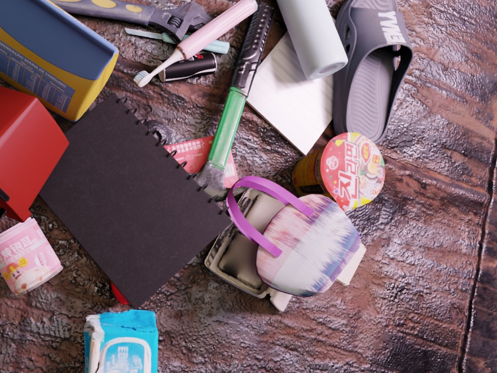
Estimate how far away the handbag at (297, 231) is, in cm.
66.4
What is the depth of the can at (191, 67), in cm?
74.3
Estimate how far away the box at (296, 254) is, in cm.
73.4
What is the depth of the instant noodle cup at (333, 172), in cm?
74.5
